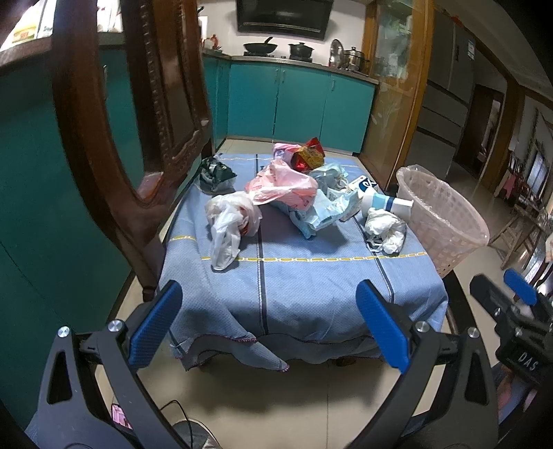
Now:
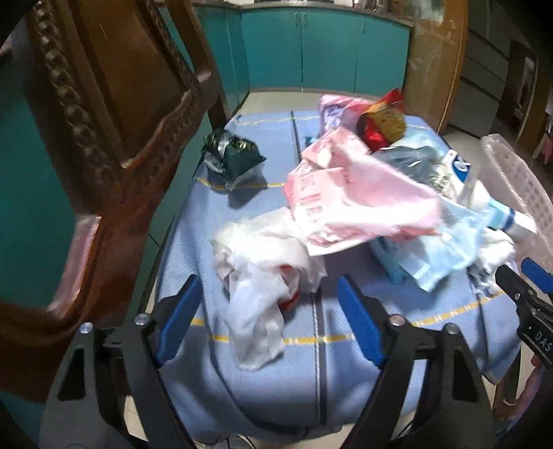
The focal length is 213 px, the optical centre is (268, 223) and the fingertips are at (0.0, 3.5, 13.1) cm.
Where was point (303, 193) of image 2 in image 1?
[253, 185]
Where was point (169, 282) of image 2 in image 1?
[179, 223]
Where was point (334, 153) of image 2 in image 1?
[271, 169]
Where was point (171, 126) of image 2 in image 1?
[189, 149]
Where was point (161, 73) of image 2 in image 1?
[186, 118]
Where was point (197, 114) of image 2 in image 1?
[199, 146]
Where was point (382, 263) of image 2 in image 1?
[298, 227]
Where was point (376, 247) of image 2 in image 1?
[294, 218]
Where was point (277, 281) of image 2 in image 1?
[238, 213]
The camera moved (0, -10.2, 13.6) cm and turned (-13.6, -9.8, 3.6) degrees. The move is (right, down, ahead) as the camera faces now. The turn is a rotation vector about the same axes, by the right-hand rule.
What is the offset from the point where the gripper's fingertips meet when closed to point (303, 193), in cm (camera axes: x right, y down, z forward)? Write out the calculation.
Match in image 1: (253, 185)
Lens distortion: small
Corrected for the turn = (253, 185) rotated by (13.6, 9.8, -3.6) degrees = (286, 129)
Disparity in y = 129 − 193 = -64 px
Pixels from centre = 129 − 223 = -94 px
Depth = (focal length × move down − pixels from centre × move ahead) / disparity = (213 × (-10.2) − (-94) × 13.6) / (-64) = (-2172.6 − (-1278.4)) / (-64) = -894.2 / (-64) = 14.0 cm
Right of the camera = (x − centre x) × depth / focal length = (303 − 268) × 14.0 / 213 = 2.3 cm
Down from the camera = (y − centre y) × depth / focal length = (193 − 223) × 14.0 / 213 = -2.0 cm
From the fingertips = (right, down, depth) − fingertips = (2.3, -2.0, 14.0) − (0.0, 3.5, 13.1) = (2.3, -5.5, 0.9) cm
Between the fingers? no
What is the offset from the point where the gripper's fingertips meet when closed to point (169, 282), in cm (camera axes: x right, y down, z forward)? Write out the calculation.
Match in image 1: (179, 223)
Lens distortion: large, but it mostly cancels out here
Corrected for the turn = (179, 223) rotated by (13.6, 9.8, -3.6) degrees = (216, 177)
Disparity in y = 177 − 282 = -105 px
Pixels from centre = 177 − 223 = -46 px
Depth = (focal length × move down − pixels from centre × move ahead) / disparity = (213 × (-10.2) − (-46) × 13.6) / (-105) = (-2172.6 − (-625.6)) / (-105) = -1547 / (-105) = 14.7 cm
Right of the camera ≈ -7.6 cm
Down from the camera ≈ 4.5 cm
From the fingertips = (right, down, depth) − fingertips = (-7.6, 4.5, 14.7) − (0.0, 3.5, 13.1) = (-7.6, 1.0, 1.6) cm
Between the fingers? no
